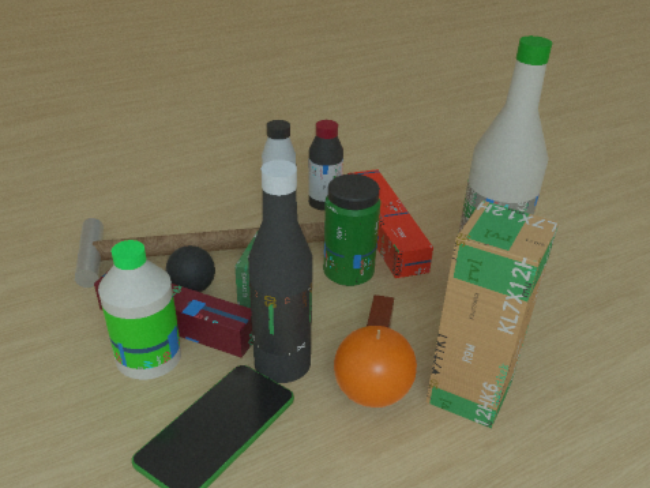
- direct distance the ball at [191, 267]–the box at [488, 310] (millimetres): 347
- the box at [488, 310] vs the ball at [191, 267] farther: ball
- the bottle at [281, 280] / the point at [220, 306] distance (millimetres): 139
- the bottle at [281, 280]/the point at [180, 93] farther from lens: point at [180, 93]
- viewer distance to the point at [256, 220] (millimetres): 932
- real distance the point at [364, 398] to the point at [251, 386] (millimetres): 119
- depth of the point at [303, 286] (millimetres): 626
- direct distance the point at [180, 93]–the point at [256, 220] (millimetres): 446
